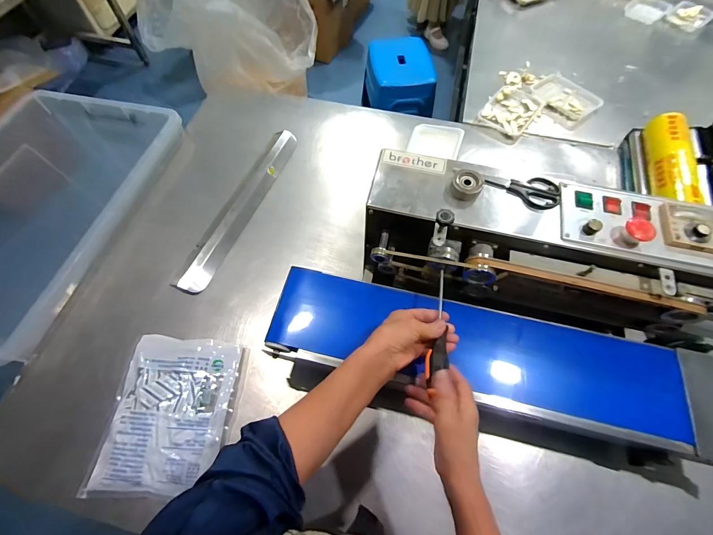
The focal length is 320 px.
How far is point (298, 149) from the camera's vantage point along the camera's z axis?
90.9 cm

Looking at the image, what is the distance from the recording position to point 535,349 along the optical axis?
69.7 cm

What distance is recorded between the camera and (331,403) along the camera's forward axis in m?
0.386

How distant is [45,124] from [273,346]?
3.717 feet

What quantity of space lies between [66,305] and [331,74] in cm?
209.6

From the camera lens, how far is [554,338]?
673 mm

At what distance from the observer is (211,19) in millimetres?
1561

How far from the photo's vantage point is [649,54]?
111.0cm

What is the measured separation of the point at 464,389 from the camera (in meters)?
0.408

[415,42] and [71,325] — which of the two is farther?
[415,42]

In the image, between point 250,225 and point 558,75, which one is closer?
point 250,225

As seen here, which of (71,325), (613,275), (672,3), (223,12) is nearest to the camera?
(613,275)

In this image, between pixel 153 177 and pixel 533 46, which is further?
pixel 533 46

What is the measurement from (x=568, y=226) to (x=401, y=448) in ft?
1.521

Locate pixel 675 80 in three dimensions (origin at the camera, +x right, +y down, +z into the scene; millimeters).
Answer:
(1032, -607, 1051)

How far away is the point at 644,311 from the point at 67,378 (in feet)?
3.427

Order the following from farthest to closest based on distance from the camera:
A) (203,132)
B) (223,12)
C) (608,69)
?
(223,12)
(608,69)
(203,132)

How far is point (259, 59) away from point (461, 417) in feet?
6.654

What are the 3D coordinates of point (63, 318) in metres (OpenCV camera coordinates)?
(-0.632, 0.109, 0.698)

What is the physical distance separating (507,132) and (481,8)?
645 millimetres

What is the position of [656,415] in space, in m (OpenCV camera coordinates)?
(0.468, 0.231, 0.507)

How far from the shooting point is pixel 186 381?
60.1 centimetres

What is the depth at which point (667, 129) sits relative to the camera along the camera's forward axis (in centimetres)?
79.9
